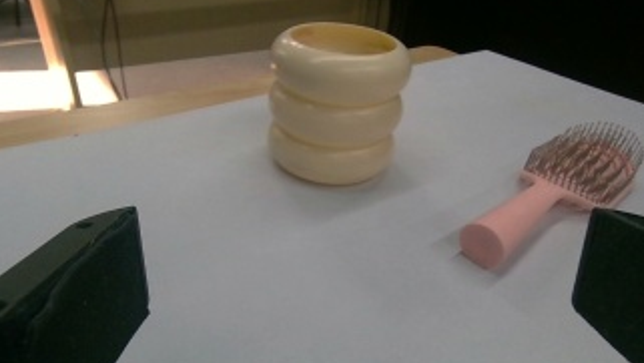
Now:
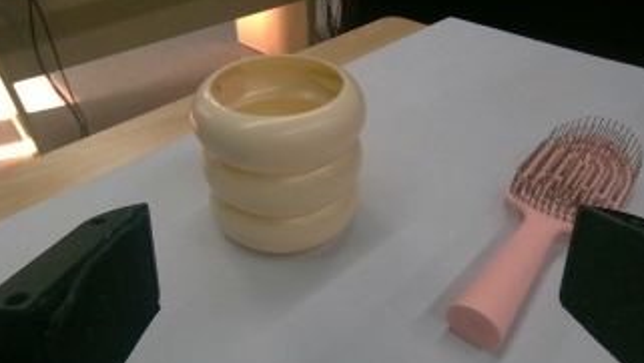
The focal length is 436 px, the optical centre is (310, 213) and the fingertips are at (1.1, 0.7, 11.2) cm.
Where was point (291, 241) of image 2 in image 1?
[332, 174]
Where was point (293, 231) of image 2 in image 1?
[335, 165]
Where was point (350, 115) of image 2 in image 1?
[398, 68]
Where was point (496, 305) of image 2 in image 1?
[503, 227]
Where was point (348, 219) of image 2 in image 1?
[381, 167]
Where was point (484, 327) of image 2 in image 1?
[491, 245]
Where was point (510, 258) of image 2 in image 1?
[519, 203]
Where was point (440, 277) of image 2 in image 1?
[456, 219]
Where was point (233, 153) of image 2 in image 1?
[301, 81]
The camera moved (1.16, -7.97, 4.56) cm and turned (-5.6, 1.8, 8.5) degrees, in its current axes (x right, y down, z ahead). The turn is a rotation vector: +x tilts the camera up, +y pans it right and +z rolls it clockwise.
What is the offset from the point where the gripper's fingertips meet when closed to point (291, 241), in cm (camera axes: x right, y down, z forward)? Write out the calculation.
Same point in image 1: (332, 174)
Lens distortion: small
Without the rotation = (332, 174) rotated by (5.6, -1.8, -8.5) degrees = (309, 129)
Shift in y = 129 - 241 = -112 px
Pixels from centre = 129 - 213 = -84 px
Depth = (focal length · move down - pixels from centre · move ahead) / shift = (436 · (-7.97) - (-84) · 4.56) / (-112) = (-3474.92 - (-383.04)) / (-112) = -3091.88 / (-112) = 27.6 cm
Right of the camera = (x - centre x) · depth / focal length = (291 - 310) · 27.6 / 436 = -1.2 cm
Down from the camera = (y - centre y) · depth / focal length = (241 - 213) · 27.6 / 436 = 1.8 cm
From the fingertips = (right, down, depth) - fingertips = (-1.2, 1.8, 27.6) - (1.1, 0.7, 11.2) = (-2.3, 1.1, 16.4) cm
Would the fingertips close on that exact spot? no
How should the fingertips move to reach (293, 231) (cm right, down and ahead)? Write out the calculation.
Same point in image 1: (335, 165)
Lens distortion: small
Without the rotation = (335, 165) rotated by (5.6, -1.8, -8.5) degrees = (311, 119)
Shift in y = 119 - 231 = -112 px
Pixels from centre = 119 - 213 = -94 px
Depth = (focal length · move down - pixels from centre · move ahead) / shift = (436 · (-7.97) - (-94) · 4.56) / (-112) = (-3474.92 - (-428.64)) / (-112) = -3046.28 / (-112) = 27.2 cm
Right of the camera = (x - centre x) · depth / focal length = (293 - 310) · 27.2 / 436 = -1.1 cm
Down from the camera = (y - centre y) · depth / focal length = (231 - 213) · 27.2 / 436 = 1.1 cm
From the fingertips = (right, down, depth) - fingertips = (-1.1, 1.1, 27.2) - (1.1, 0.7, 11.2) = (-2.2, 0.4, 16.0) cm
Would the fingertips close on that exact spot? no
